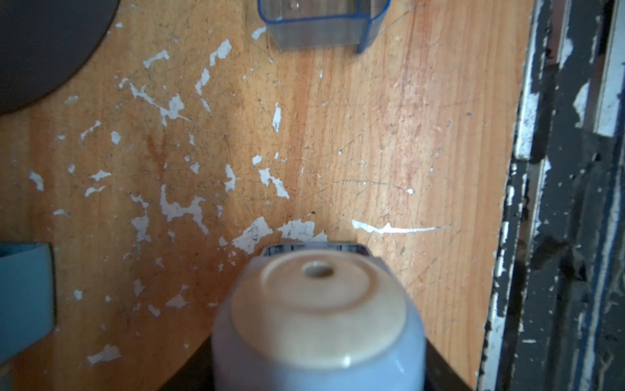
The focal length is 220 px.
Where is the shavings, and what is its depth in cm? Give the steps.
Location: (257, 233)
Opposite edges: (239, 249), (267, 224)
Size in pixels = √((267 - 239)² + (249 - 224)²) = 38 px
Actual size ≈ 2.1 cm
Distance = focal length × actual size / size in pixels = 220 × 2.1 / 38 = 12.2 cm
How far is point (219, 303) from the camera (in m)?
0.13
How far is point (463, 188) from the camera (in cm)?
12.9
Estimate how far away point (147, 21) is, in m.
0.12
